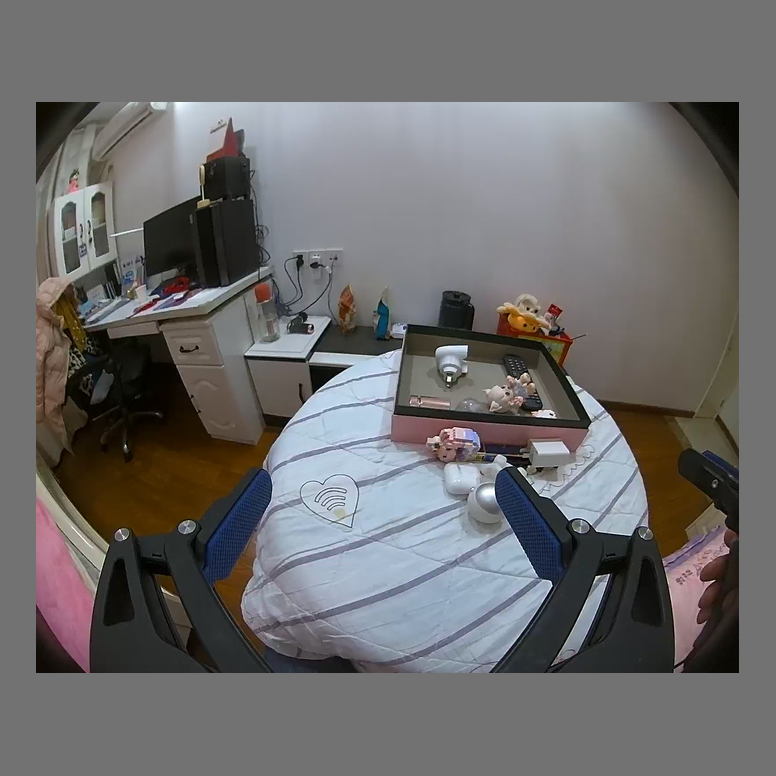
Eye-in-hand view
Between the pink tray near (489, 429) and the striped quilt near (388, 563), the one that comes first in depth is the striped quilt.
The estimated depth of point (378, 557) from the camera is 22 cm.
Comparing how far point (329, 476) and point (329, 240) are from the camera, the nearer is point (329, 476).
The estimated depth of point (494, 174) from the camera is 82 cm.
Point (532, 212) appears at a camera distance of 89 cm.
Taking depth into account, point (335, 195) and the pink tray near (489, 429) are 118 cm apart.
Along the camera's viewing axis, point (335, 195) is 97 cm out.
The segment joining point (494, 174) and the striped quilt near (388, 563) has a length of 135 cm.
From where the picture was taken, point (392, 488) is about 29 cm away.
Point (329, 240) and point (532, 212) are 96 cm apart.
